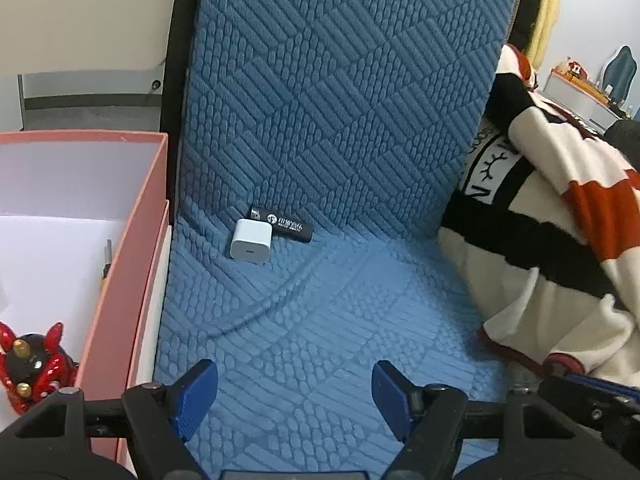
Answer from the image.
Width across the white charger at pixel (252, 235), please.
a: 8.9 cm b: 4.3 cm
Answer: b
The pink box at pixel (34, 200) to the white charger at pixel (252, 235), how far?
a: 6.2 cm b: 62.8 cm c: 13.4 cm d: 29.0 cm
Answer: d
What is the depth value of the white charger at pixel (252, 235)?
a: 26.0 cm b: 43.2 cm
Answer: b
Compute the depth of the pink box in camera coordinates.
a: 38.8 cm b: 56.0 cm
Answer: a
